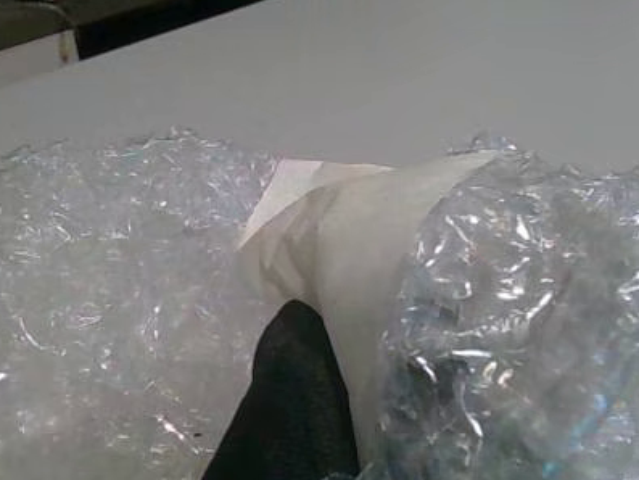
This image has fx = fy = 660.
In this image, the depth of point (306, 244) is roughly 9.5 cm.
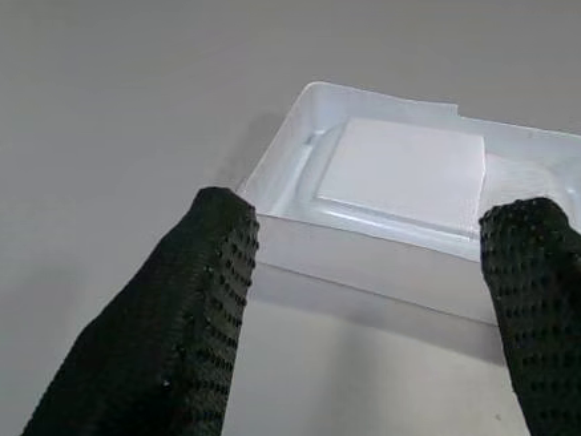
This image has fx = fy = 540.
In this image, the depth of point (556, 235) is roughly 8.0 cm.
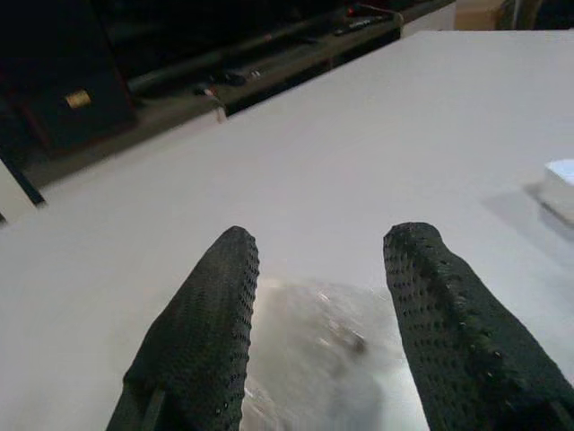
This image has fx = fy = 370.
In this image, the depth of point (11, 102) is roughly 80.4 cm.
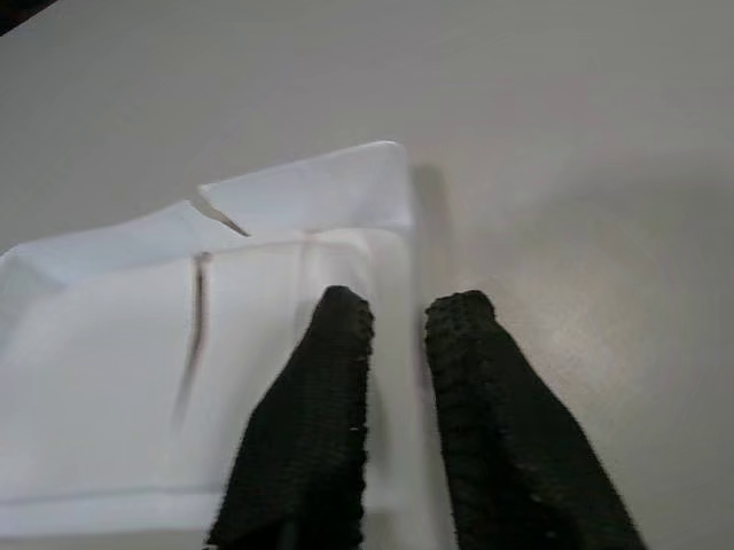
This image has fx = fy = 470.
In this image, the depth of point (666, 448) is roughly 8.9 cm.
